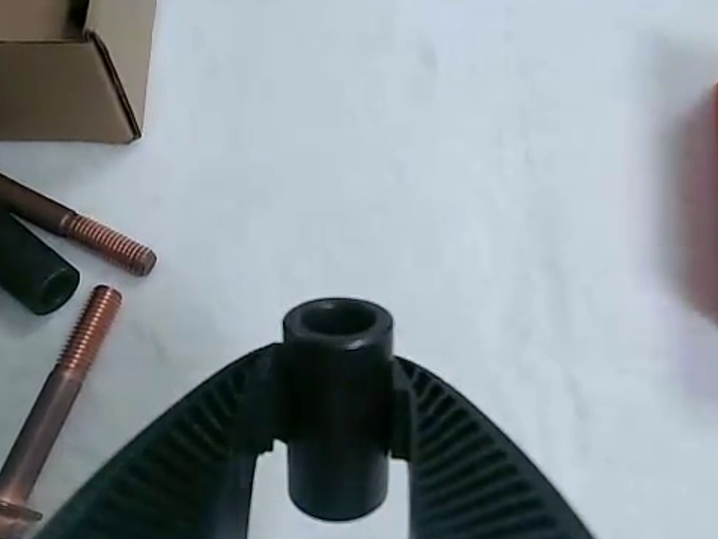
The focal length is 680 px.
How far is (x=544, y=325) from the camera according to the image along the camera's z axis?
8.61 inches

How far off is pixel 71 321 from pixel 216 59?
10.6 cm

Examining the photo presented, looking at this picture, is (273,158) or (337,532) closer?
(337,532)

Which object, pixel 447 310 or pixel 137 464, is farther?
pixel 447 310

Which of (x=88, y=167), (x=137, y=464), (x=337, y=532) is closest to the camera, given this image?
(x=137, y=464)

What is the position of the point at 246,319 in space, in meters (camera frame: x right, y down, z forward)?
(-0.036, 0.016, 0.213)

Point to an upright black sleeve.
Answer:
(337, 327)

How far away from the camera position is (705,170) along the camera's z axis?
24.2 cm

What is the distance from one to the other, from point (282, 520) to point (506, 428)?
7.2 centimetres

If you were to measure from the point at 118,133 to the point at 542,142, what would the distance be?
146 millimetres

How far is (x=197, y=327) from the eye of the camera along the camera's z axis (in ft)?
0.69

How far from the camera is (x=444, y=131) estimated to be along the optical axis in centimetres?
24.2

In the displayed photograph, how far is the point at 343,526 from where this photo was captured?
0.19 meters

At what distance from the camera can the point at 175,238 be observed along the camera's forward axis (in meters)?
0.22

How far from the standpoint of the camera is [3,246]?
202mm

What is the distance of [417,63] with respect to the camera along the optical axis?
251mm

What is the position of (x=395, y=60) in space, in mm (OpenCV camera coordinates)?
(13, -77, 251)

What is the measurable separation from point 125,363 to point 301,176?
8.3cm
